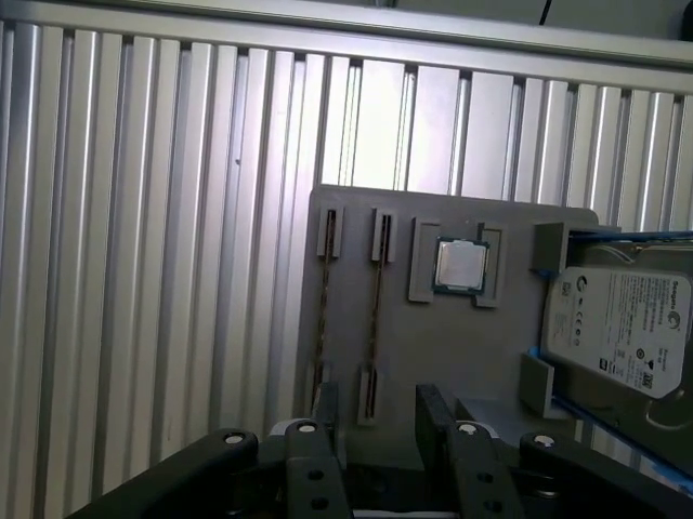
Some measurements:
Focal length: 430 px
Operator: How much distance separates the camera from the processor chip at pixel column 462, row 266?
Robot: Around 0.289 m.
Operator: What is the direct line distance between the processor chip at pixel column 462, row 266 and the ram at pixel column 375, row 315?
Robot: They're about 0.068 m apart.
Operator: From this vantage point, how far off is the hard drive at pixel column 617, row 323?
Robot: Depth: 0.225 m.
